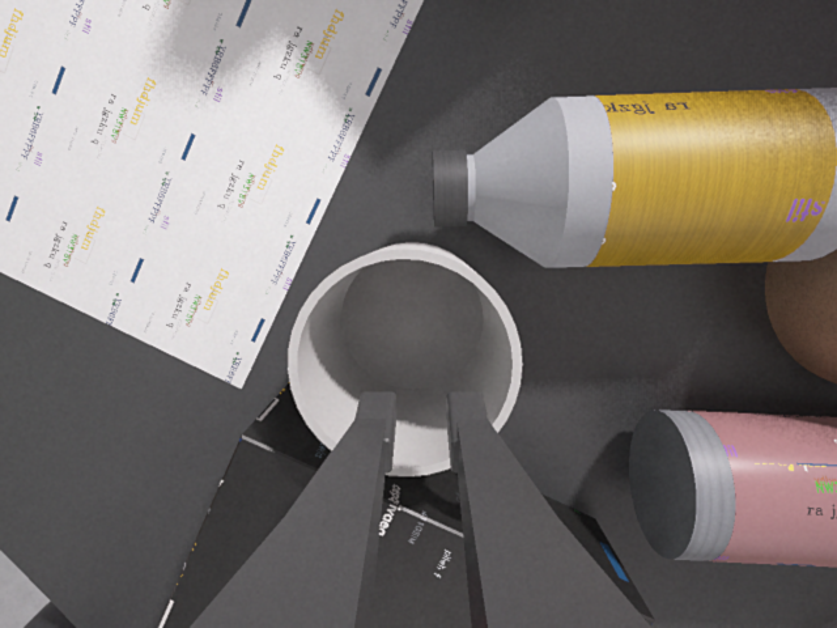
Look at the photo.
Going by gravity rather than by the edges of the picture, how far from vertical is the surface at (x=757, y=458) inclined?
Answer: approx. 44°
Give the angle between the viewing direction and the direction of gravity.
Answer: approx. 10°
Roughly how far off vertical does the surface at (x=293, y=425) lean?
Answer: approx. 0°
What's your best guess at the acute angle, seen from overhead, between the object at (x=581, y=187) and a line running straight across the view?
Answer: approx. 2°
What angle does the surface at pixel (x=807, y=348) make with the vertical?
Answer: approx. 3°
